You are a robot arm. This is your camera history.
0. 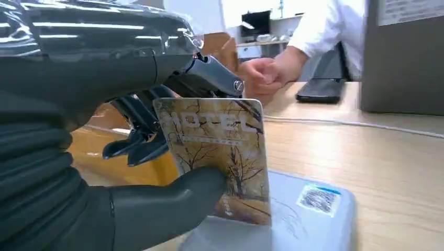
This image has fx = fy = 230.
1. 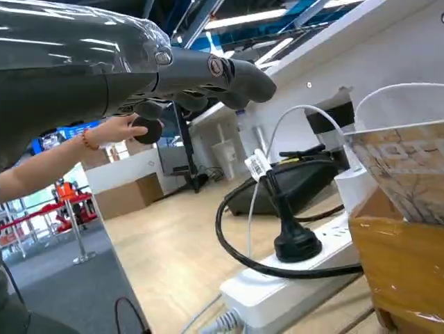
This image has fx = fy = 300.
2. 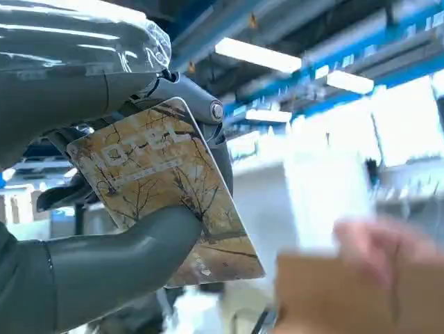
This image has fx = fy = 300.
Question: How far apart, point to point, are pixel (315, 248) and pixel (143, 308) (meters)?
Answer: Just about 0.29 meters.

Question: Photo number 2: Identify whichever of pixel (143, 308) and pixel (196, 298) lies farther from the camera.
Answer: Pixel (143, 308), I'd say.

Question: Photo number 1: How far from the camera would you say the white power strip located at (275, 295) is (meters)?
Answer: That's 0.21 meters.

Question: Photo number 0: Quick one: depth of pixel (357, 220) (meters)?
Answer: Around 0.15 meters.

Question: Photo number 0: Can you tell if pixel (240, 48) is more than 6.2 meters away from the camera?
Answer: nope

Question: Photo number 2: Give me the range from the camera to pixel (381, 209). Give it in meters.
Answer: I'd say 2.50 meters.

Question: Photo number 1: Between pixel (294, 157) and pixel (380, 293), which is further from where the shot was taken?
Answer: That would be pixel (294, 157).

